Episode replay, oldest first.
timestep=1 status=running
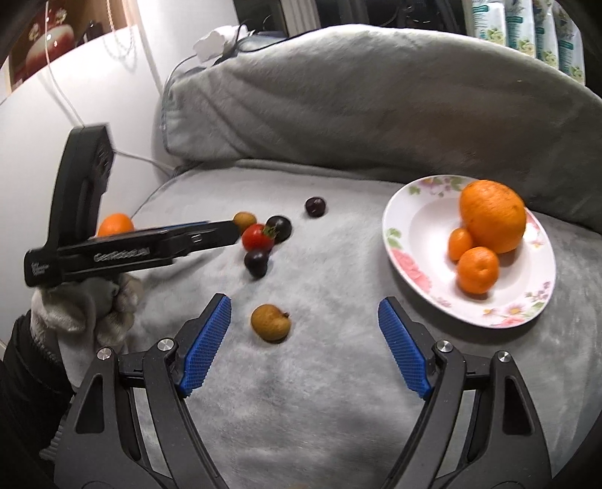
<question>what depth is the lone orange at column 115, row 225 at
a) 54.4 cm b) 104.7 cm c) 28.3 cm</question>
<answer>c</answer>
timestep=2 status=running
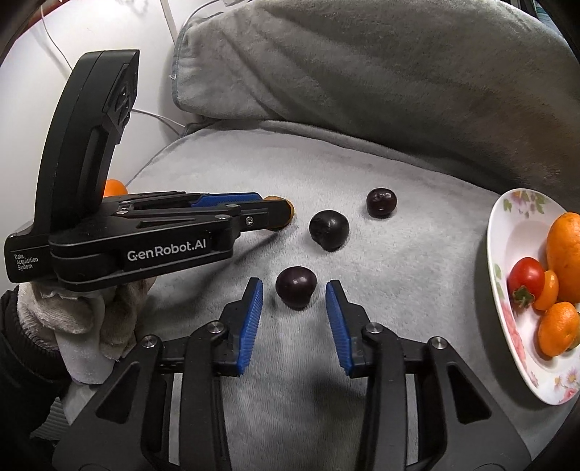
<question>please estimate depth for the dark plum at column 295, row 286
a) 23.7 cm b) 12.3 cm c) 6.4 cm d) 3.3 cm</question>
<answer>b</answer>
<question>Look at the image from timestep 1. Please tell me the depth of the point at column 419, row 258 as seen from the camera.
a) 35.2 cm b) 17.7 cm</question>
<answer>b</answer>
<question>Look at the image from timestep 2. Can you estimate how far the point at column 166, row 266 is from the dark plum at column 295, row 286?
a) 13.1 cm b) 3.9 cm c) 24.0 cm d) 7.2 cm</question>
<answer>d</answer>
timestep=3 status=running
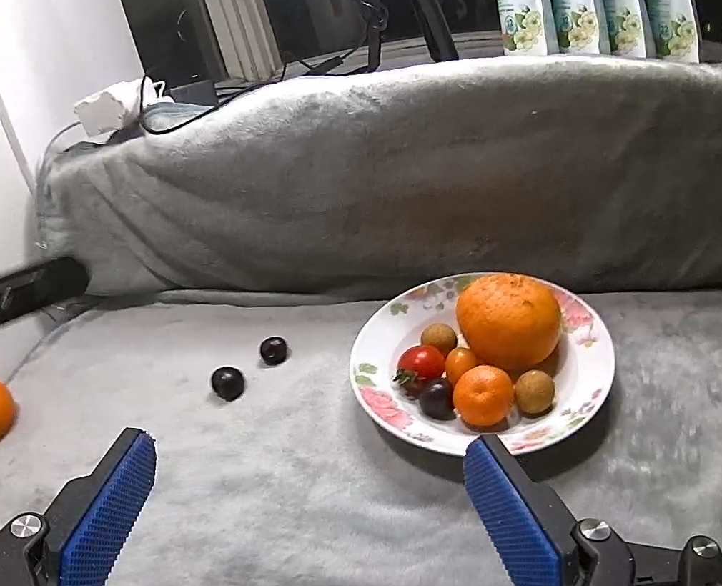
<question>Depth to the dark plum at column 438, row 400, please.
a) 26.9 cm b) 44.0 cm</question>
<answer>a</answer>
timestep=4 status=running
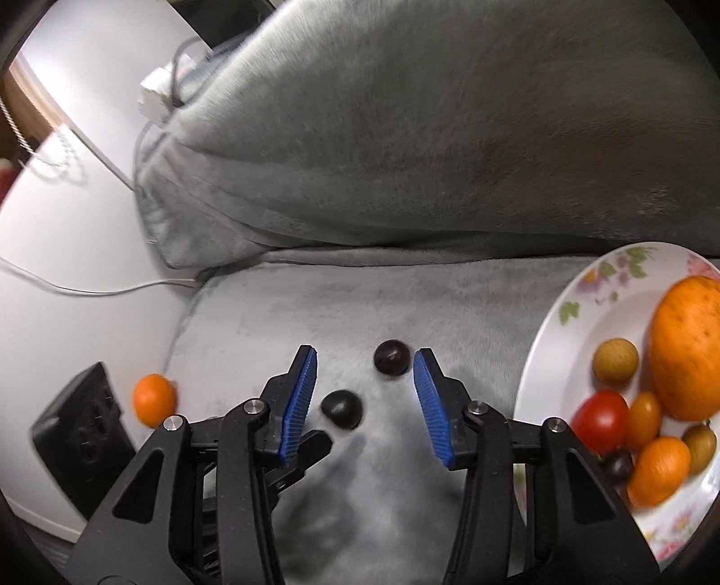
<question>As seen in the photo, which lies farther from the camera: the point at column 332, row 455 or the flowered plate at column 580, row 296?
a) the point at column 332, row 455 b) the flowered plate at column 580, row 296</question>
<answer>a</answer>
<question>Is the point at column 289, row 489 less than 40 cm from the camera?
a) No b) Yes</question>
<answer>b</answer>
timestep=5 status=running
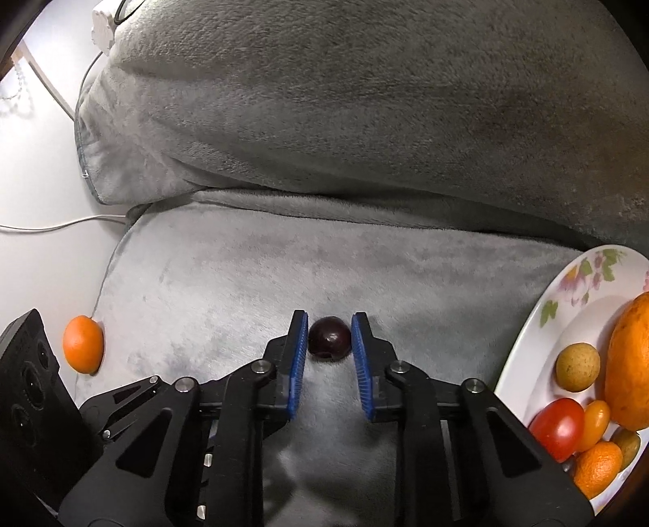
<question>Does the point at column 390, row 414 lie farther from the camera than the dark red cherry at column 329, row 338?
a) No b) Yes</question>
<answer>a</answer>
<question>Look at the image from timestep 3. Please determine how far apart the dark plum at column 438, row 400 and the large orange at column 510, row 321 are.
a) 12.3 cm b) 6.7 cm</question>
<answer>b</answer>
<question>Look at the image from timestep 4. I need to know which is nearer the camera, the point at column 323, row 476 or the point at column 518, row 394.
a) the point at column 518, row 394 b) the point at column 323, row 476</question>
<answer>a</answer>
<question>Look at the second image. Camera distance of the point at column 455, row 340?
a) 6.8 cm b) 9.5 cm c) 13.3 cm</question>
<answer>b</answer>
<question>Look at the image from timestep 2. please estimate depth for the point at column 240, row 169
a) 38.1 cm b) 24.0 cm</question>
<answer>b</answer>
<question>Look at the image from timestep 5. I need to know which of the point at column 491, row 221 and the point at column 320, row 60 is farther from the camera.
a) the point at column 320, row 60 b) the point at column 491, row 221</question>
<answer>b</answer>
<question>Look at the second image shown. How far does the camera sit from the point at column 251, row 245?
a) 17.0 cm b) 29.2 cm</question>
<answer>a</answer>
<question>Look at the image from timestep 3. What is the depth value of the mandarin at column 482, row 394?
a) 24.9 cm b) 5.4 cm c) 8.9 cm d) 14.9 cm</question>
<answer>a</answer>
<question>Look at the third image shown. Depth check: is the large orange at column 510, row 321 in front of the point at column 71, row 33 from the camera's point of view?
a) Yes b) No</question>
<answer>a</answer>
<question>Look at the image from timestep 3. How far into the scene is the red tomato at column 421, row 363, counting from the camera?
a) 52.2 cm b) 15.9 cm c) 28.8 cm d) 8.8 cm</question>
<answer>c</answer>
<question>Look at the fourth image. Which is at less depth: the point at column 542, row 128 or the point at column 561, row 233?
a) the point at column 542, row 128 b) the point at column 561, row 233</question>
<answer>a</answer>
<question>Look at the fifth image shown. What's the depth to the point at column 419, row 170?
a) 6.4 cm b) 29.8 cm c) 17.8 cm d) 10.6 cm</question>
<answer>d</answer>
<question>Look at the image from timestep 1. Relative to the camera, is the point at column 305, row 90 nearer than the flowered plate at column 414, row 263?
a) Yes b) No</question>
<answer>b</answer>
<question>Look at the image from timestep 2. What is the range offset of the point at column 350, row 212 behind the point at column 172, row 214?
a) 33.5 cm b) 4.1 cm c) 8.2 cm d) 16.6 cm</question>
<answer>c</answer>
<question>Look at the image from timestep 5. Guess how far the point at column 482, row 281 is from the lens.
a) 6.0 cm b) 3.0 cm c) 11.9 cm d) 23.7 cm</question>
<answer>c</answer>
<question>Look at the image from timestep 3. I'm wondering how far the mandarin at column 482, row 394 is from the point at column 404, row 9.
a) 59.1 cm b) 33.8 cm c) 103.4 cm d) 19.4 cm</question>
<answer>c</answer>
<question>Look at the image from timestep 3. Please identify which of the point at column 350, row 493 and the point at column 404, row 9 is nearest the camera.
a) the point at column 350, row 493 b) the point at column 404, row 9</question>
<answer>a</answer>
